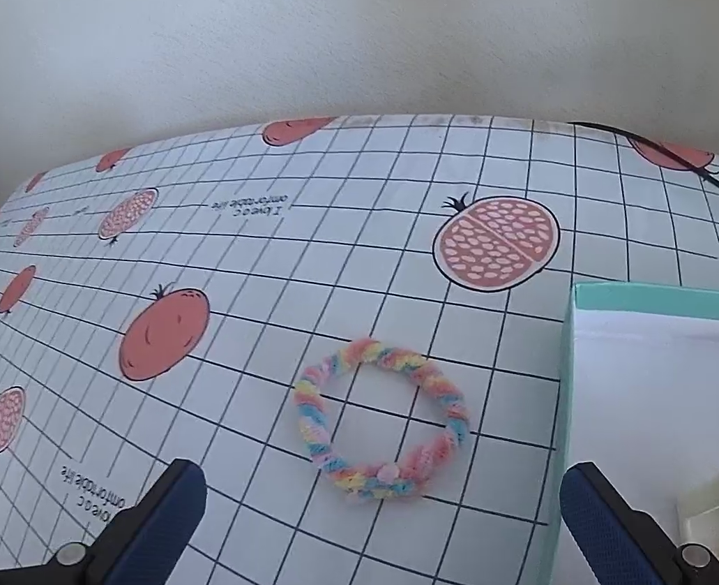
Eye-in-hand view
Along the camera's viewing axis, the point at (446, 537) is 14 centimeters out.
The depth of the point at (17, 302) is 35 centimeters.
In this image, the depth of the point at (439, 449) is roughly 14 centimeters.
